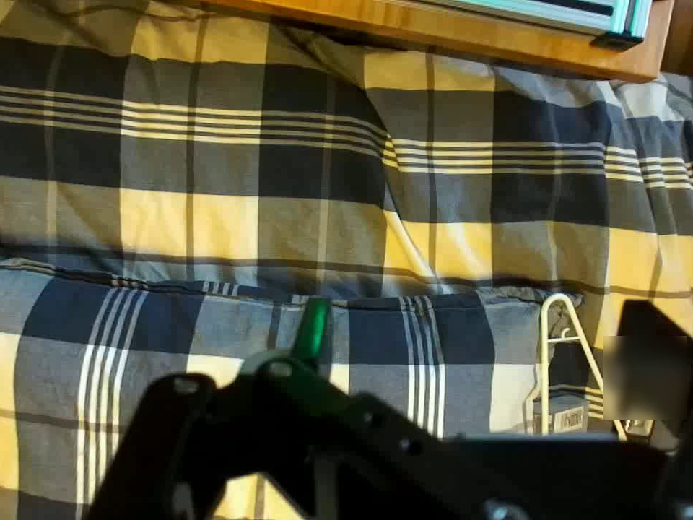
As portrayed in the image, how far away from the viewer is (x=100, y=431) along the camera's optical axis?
20.28 inches

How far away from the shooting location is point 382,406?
9.5cm

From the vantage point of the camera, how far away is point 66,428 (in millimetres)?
518

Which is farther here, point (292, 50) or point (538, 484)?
point (292, 50)

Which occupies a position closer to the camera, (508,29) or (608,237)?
(508,29)

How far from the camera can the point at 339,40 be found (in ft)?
2.04

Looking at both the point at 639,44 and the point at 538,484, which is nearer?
the point at 538,484

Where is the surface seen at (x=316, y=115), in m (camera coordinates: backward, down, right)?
(-0.618, -0.167, -0.034)

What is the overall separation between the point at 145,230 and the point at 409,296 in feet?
1.05

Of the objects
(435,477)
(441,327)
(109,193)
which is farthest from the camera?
(109,193)

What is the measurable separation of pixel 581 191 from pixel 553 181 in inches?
1.43

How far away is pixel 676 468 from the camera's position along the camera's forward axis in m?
0.07

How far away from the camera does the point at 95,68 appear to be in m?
0.61

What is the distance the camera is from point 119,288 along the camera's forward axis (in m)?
0.57

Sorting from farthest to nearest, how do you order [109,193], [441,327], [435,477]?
[109,193]
[441,327]
[435,477]

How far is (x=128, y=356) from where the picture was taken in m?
0.52

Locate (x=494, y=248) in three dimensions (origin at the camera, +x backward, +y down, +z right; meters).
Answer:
(-0.646, -0.015, 0.183)

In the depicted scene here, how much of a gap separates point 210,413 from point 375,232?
0.54 metres

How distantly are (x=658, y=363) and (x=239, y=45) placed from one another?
0.59 m

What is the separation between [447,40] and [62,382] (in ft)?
1.74

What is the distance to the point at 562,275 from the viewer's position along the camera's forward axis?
650 millimetres

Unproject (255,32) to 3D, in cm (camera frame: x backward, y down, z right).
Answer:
(-61.3, -26.0, -10.4)

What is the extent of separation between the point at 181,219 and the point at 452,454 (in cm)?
58.9
